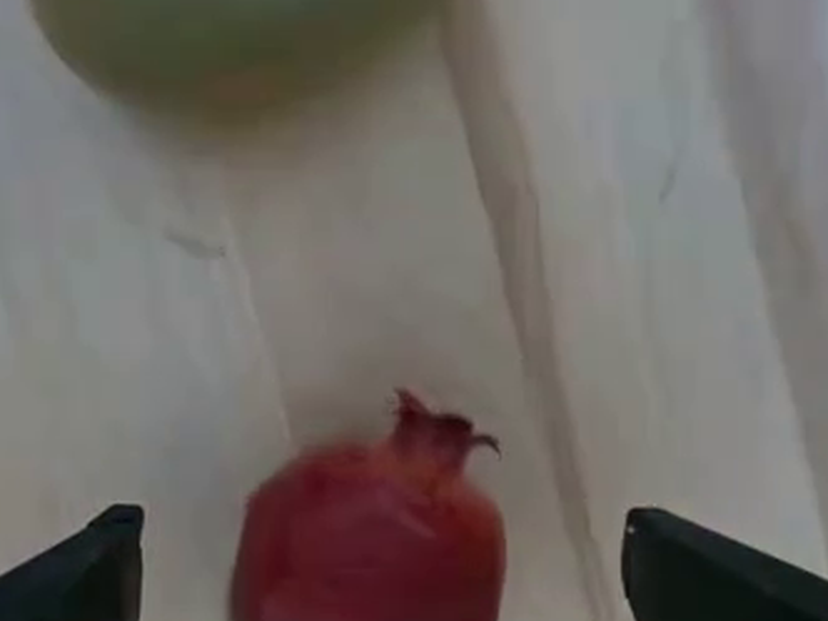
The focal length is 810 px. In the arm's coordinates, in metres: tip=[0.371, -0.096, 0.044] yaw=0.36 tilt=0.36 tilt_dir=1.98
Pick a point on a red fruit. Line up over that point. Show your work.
Red fruit: pixel (370, 582)
Going straight down, the gripper lands at: (374, 525)
Error right in the picture ≈ -0.001 m
Error up in the picture ≈ -0.008 m
Picture right, in the arm's axes = (cos(yaw), sin(yaw)) = (cos(0.36), sin(0.36)) = (0.936, 0.352)
Picture up, in the arm's axes = (-sin(yaw), cos(yaw)) = (-0.352, 0.936)
Move = error right × picture right + error up × picture up = -0.001 × (0.936, 0.352) + (-0.008) × (-0.352, 0.936) = (0.002, -0.008) m
New position = tip + move = (0.371, -0.096) + (0.002, -0.008) = (0.373, -0.104) m
Length of the move = √(0.002² + (-0.008)²) = 0.008 m
Lined up already (within 0.02 m)? 0.008 < 0.02, so yes
